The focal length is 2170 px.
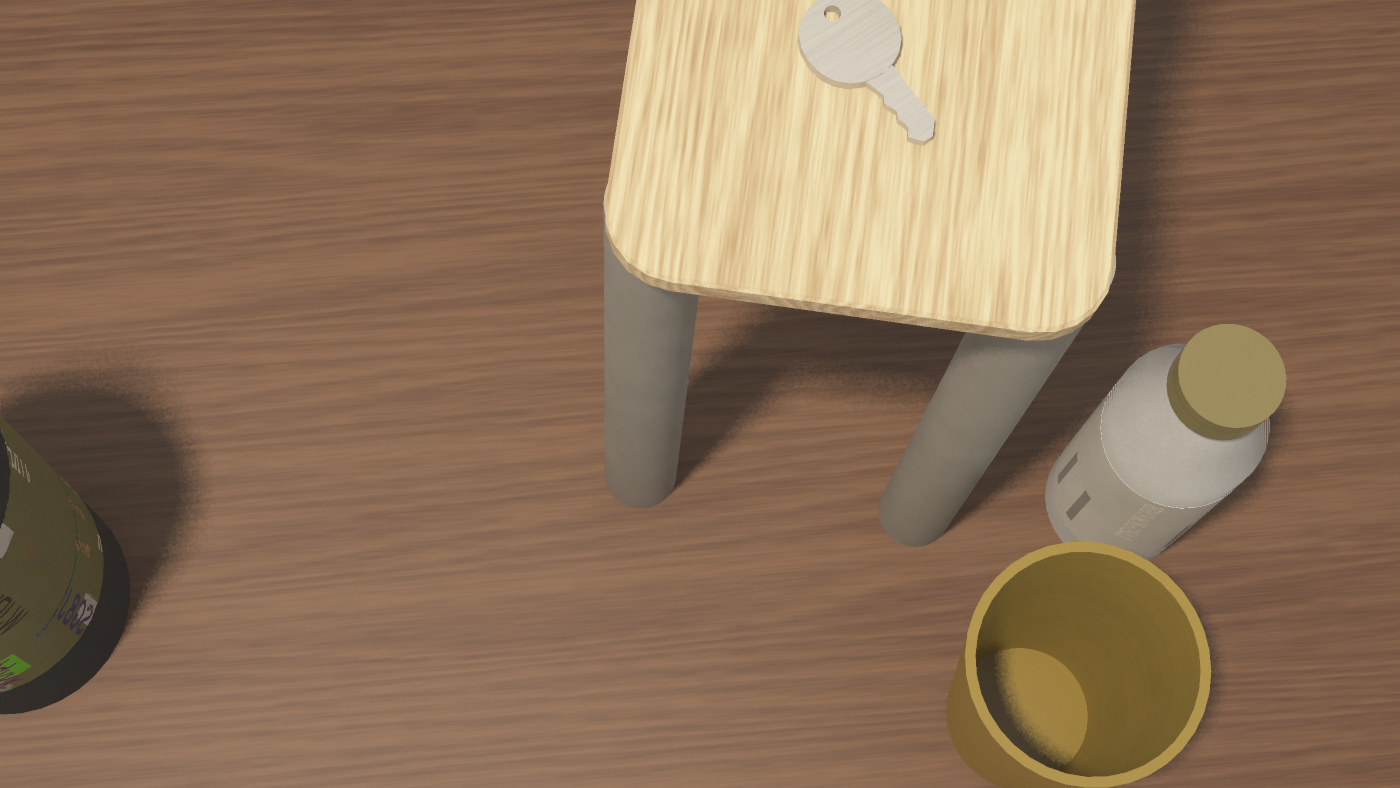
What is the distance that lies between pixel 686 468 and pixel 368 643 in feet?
0.395

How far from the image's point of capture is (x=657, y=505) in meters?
0.729

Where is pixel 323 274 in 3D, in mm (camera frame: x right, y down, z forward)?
(-130, -41, 747)

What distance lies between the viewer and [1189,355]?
1.962ft

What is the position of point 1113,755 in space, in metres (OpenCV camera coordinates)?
(0.125, 0.110, 0.658)

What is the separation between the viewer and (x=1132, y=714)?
66.6 cm

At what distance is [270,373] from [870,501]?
0.208 m

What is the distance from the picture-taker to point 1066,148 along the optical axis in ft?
1.639

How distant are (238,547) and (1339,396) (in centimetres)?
37.9

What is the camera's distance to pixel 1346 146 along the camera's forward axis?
77.7cm

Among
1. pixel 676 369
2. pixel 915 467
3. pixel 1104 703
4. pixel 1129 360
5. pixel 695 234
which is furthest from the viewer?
pixel 1129 360

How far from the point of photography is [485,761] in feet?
2.306

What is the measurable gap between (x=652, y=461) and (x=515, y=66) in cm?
17.9

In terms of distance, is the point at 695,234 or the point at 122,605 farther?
the point at 122,605

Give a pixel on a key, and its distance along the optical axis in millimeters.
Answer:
(863, 57), 500 millimeters

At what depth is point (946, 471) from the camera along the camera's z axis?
0.634 m

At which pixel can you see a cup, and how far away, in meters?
(1078, 671), 0.709 meters

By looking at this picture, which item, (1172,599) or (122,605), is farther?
(122,605)

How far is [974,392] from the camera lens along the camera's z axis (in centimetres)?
56.4
